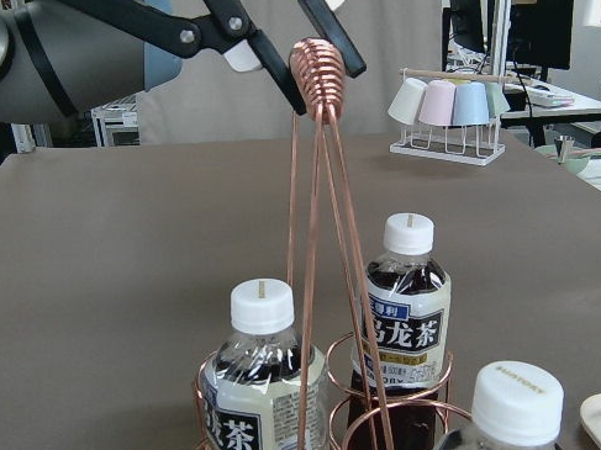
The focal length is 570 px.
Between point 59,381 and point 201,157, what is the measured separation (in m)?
0.795

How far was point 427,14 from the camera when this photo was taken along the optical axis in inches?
74.72

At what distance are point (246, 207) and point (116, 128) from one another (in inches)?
46.81

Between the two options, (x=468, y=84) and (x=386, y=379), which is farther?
(x=468, y=84)

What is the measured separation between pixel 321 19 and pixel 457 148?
110.7 cm

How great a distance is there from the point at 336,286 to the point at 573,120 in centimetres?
172.7

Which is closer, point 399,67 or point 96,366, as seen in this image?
point 96,366

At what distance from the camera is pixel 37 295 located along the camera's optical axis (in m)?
0.757

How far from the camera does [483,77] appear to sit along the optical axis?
117.9cm

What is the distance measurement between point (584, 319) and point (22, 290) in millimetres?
702

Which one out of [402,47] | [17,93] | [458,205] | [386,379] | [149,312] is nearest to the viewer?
[386,379]

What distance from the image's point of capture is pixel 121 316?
698 mm

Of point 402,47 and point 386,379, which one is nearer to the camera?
point 386,379

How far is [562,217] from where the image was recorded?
0.902 metres

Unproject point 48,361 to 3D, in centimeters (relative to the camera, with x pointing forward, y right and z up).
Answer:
(61.8, -26.6, -14.5)

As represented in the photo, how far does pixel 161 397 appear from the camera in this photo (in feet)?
1.818

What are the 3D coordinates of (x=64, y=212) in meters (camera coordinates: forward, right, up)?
(1.029, -0.414, 0.022)

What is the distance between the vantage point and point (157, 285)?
765 millimetres

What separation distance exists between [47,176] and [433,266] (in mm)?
1073

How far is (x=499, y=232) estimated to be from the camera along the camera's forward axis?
34.04 inches

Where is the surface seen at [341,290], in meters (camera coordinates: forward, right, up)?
(0.726, 0.052, -0.084)

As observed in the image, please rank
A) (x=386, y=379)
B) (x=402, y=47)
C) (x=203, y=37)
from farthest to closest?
1. (x=402, y=47)
2. (x=386, y=379)
3. (x=203, y=37)

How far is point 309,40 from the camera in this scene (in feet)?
0.742
